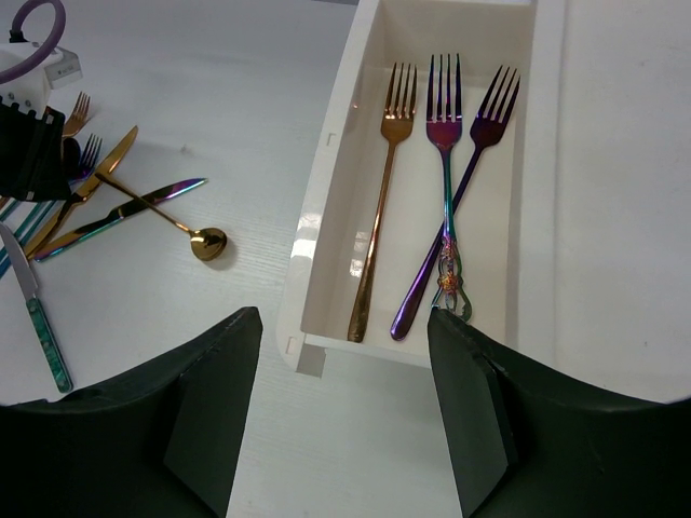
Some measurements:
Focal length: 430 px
Operator: Which way does the purple fork located at column 490, row 123 need to move, left or right, to be horizontally centred in the photo?
Robot: left
Operator: So in this frame, is the gold fork located at column 396, row 121 off to the right or the left of the gripper?
Robot: right
